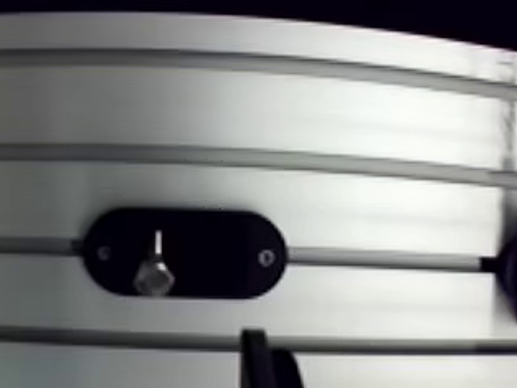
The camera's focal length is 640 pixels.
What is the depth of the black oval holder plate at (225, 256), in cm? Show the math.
Actual span ≈ 10.5 cm
Edge pixels: (81, 250), (288, 256)
Span in the image = √((288 − 81)² + (256 − 250)²) = 207 px
Distance from the camera = focal length × actual span ÷ span in the image = 640 × 10.5 ÷ 207 = 32.5 cm
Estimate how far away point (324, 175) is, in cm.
32.4
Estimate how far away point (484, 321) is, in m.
0.344
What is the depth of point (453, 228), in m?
0.331
